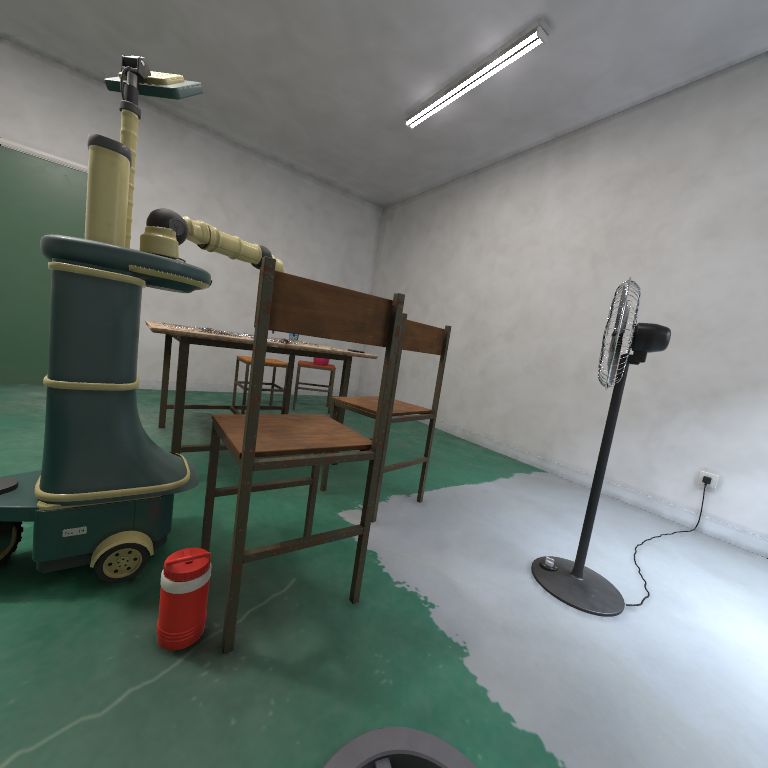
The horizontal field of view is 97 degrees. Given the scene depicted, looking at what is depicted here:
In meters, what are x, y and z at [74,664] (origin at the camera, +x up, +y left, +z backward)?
(-0.644, 0.711, -0.783)

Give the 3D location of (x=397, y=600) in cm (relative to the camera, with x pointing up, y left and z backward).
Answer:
(-71.8, -4.5, -113.0)

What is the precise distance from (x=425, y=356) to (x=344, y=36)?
278.9cm

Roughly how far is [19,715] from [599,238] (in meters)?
3.527

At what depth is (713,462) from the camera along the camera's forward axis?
2032 mm

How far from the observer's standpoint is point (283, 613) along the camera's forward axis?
3.315ft

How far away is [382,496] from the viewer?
6.228 ft

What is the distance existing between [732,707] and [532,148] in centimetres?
373.8

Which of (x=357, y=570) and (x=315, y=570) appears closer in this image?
(x=357, y=570)

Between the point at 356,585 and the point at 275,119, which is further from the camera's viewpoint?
the point at 275,119

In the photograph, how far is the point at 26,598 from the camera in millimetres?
934

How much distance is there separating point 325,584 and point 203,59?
145.96 inches

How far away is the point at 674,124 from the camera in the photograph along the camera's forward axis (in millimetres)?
2270

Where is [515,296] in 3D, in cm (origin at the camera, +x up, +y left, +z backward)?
(81.0, -121.7, -315.3)

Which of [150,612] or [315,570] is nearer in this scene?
[150,612]

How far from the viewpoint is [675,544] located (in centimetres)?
184.1

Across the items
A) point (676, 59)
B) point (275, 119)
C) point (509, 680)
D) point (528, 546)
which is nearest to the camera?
point (509, 680)

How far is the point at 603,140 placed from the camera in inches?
103.05

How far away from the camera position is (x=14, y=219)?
9.576 feet

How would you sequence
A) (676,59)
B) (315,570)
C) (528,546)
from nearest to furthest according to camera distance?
(315,570) → (528,546) → (676,59)

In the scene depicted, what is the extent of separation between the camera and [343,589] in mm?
1144

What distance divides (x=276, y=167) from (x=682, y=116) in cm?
379.3

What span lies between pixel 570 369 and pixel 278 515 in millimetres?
2402
